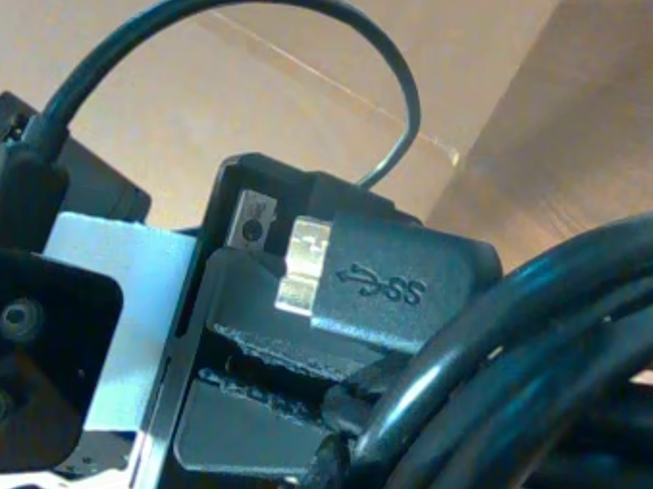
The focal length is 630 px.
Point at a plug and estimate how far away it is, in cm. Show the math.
Pixel: (384, 280)
Edge pixels: (372, 345), (403, 224)
Size in pixels = √((403 − 372)² + (345 − 224)²) = 125 px
Actual size ≈ 2.2 cm
Distance from the camera = focal length × actual size / size in pixels = 630 × 2.2 / 125 = 11.1 cm
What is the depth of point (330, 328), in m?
0.112
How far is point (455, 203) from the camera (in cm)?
93.2
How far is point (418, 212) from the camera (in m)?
1.003
